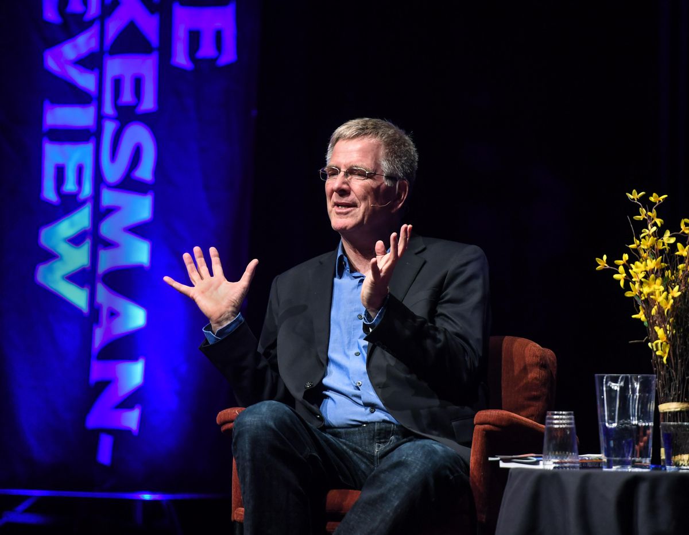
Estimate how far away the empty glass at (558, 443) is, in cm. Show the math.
Endpoints: (561, 411), (560, 468)
Real span ~ 12.4 cm
Span in pixels = sqrt((561 - 560)**2 + (468 - 411)**2) = 57 px
Focal length ~ 3600 px
Distance from the camera = focal length * real span / span in pixels = 3600 * 12.4 / 57 = 783.2 cm
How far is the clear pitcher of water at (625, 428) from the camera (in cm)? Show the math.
Endpoints: (625, 374), (625, 470)
Real span ~ 20.6 cm
Span in pixels = 470 - 374 = 96 px
Distance from the camera = focal length * real span / span in pixels = 3600 * 20.6 / 96 = 772.5 cm
